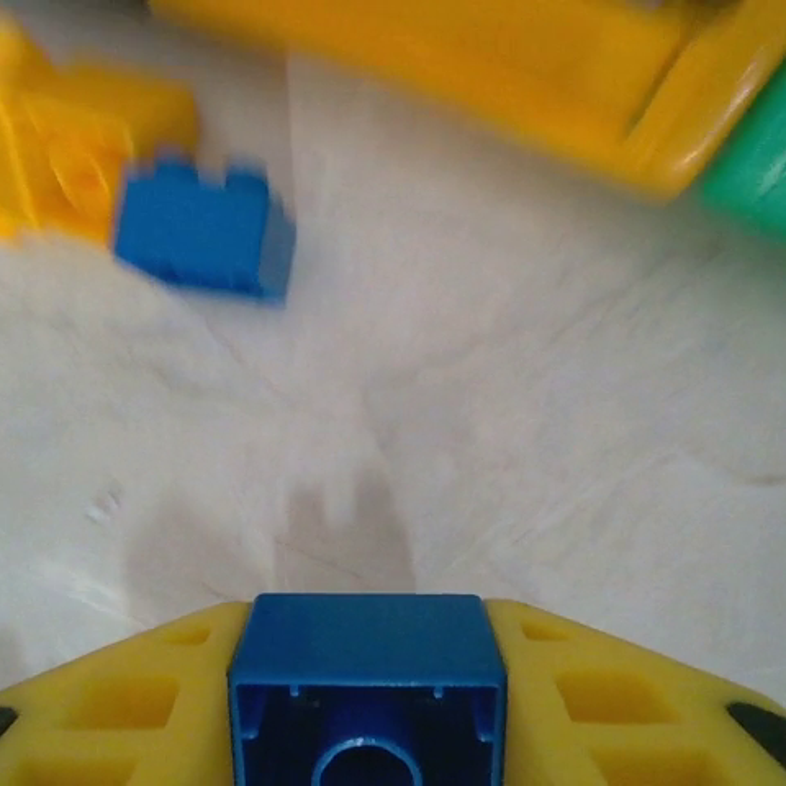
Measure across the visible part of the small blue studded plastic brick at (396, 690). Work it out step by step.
Physical span ≈ 3.1 cm
Edge pixels: (230, 690), (505, 690)
Span in pixels = 505 − 230 = 275 px
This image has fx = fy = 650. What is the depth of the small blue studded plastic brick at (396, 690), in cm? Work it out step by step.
Depth = focal length × physical span / span in pixels = 650 × 3.1 / 275 = 7.3 cm
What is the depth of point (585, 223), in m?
0.154
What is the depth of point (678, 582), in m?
0.149
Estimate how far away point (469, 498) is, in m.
0.154
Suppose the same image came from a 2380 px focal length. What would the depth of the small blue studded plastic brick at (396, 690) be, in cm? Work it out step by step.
Depth = focal length × physical span / span in pixels = 2380 × 3.1 / 275 = 26.8 cm
